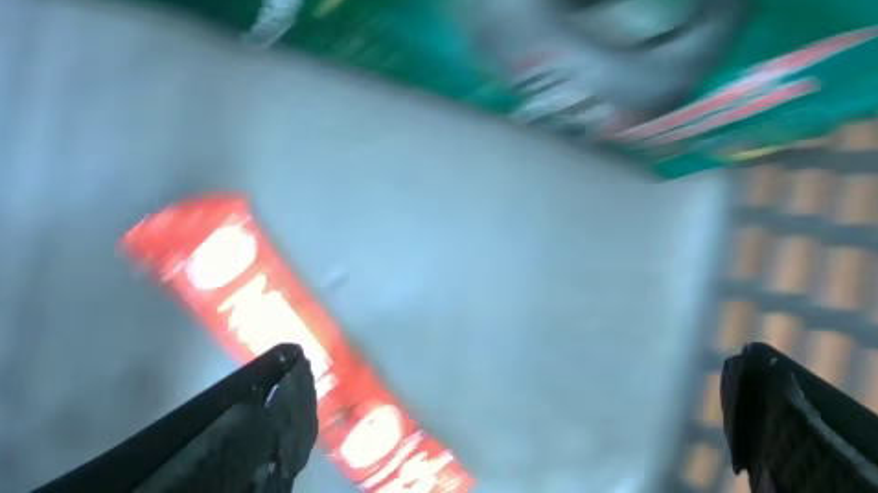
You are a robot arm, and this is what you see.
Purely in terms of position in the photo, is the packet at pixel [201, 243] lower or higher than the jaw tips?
Higher
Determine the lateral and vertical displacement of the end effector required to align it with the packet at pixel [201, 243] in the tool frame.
10.0 cm left, 3.0 cm down
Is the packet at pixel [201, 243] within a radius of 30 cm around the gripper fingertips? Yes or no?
Yes
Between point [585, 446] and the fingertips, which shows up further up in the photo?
The fingertips
